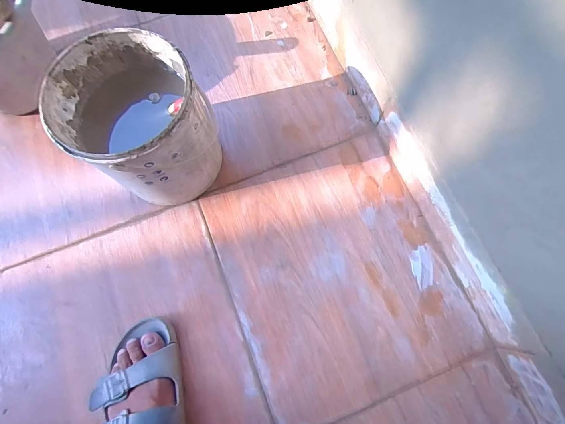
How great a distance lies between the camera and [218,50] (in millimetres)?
590

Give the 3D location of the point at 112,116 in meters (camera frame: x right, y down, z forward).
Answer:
(-0.262, -0.146, 0.477)

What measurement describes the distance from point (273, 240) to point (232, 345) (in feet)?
0.559

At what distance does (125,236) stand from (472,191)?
0.518 metres

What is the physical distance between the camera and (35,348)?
0.477 meters

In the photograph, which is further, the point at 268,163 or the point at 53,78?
the point at 268,163

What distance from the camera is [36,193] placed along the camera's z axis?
53.1 cm

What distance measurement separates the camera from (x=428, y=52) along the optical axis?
0.369 m

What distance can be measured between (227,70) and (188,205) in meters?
0.272

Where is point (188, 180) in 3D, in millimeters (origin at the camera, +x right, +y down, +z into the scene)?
(-142, -47, 468)

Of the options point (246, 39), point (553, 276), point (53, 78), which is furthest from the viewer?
point (246, 39)

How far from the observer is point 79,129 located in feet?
1.423

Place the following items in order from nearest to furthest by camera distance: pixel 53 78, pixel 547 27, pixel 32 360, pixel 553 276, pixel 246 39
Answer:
pixel 547 27
pixel 553 276
pixel 53 78
pixel 32 360
pixel 246 39

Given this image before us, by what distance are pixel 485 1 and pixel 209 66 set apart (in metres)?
0.452

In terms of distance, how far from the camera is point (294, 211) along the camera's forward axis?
0.518 m

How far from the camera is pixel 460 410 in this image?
44.7cm

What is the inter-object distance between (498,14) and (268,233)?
1.245ft

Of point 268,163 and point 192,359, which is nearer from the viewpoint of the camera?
point 192,359

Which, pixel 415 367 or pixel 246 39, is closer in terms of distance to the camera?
pixel 415 367

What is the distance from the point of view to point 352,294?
48.2cm

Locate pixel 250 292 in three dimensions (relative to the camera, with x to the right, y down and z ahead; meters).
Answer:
(-0.051, 0.127, 0.486)

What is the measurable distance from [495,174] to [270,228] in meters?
0.313

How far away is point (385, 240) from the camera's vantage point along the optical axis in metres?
0.502
